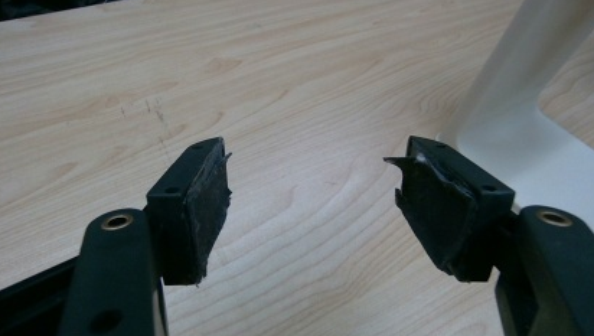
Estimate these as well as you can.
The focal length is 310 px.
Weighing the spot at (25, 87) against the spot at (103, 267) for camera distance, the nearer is the spot at (103, 267).
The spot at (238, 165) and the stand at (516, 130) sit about 22.9 cm from each other.
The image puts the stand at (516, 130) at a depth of 25.7 cm.
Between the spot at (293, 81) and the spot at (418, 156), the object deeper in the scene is the spot at (293, 81).
